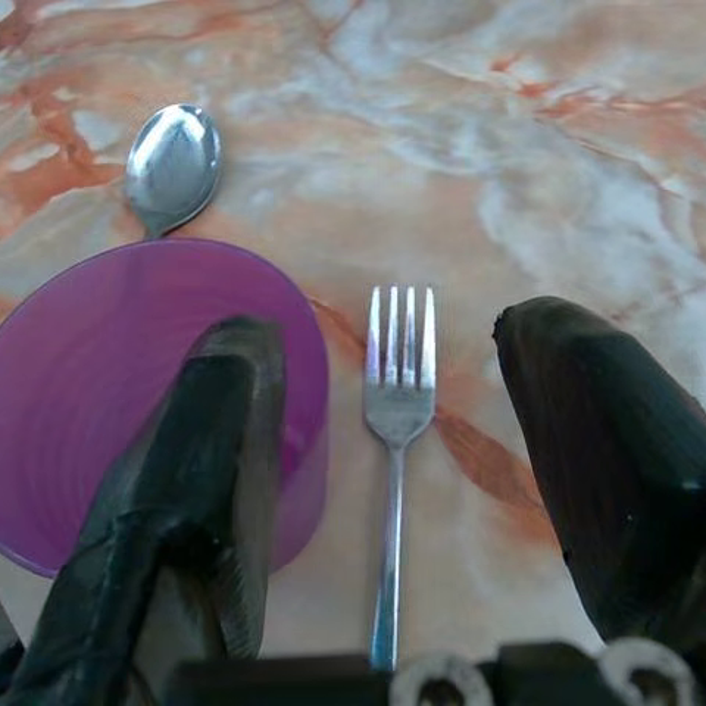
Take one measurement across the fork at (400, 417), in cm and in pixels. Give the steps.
Actual size ~ 10.8 cm
Edges: (400, 286), (400, 603)
Apparent size = 603 - 286 = 317 px
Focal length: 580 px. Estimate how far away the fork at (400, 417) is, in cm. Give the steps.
Distance from the camera = focal length * actual size / apparent size = 580 * 10.8 / 317 = 19.8 cm
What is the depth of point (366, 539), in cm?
17.1
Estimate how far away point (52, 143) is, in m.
0.279
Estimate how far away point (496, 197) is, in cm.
23.5
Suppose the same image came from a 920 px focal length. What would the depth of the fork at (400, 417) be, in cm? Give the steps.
Distance from the camera = focal length * actual size / apparent size = 920 * 10.8 / 317 = 31.3 cm
